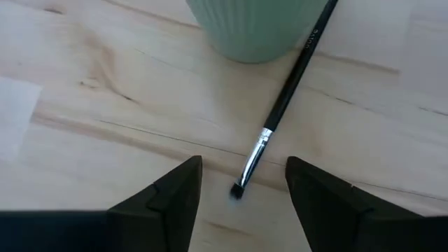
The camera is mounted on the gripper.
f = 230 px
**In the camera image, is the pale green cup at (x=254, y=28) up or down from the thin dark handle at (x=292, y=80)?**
up

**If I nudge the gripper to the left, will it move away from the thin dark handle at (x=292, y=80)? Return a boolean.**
true

